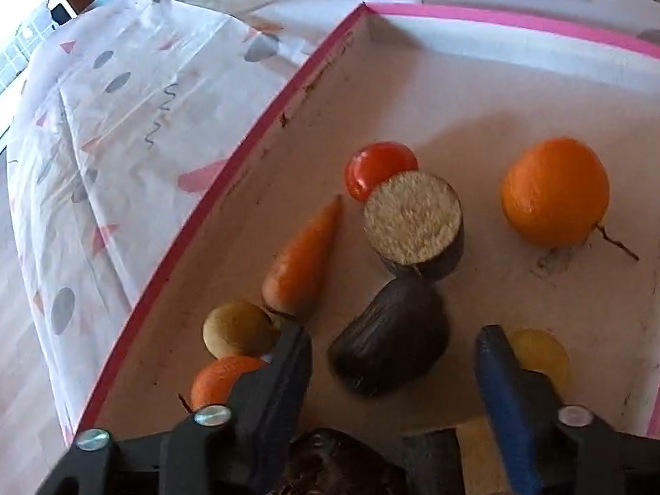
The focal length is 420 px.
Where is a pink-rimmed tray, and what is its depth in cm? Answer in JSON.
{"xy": [539, 25], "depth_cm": 19.1}
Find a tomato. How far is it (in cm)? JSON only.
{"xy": [378, 169], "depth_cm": 16.3}
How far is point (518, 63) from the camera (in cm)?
20.9
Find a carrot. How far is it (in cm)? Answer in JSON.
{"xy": [306, 262], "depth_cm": 15.7}
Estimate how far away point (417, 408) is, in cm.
13.6
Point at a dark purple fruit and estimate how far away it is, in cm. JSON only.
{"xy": [388, 347], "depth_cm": 10.6}
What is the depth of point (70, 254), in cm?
22.0
